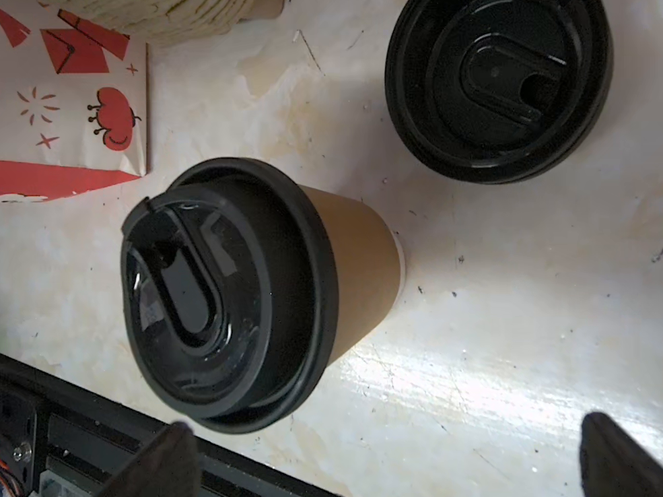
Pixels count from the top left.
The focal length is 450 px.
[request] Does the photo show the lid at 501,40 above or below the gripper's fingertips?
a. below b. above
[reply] b.
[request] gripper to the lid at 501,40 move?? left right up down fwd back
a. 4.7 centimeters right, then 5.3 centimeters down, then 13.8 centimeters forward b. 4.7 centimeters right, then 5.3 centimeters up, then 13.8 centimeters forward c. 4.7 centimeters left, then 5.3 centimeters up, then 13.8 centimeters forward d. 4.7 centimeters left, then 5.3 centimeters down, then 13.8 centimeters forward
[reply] b.
